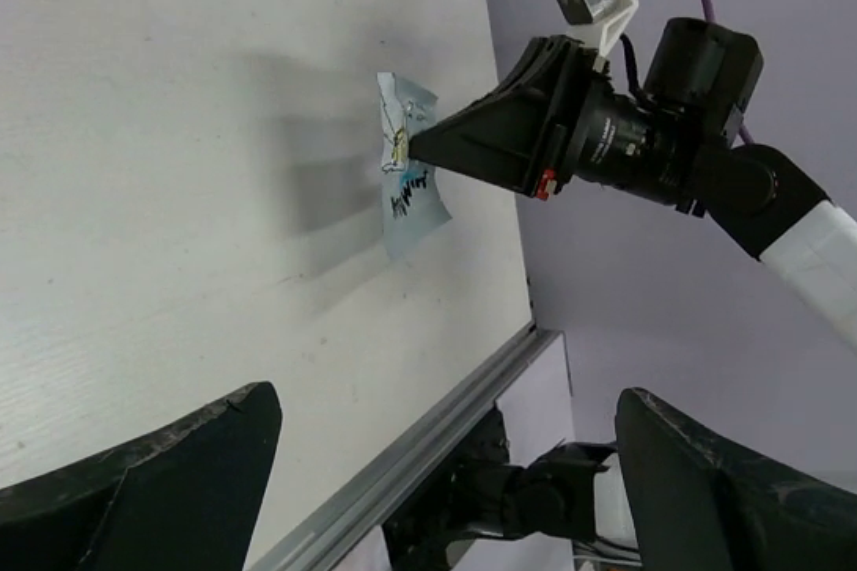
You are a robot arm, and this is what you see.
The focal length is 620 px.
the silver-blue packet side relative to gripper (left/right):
Left.
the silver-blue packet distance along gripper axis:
24.2 centimeters.
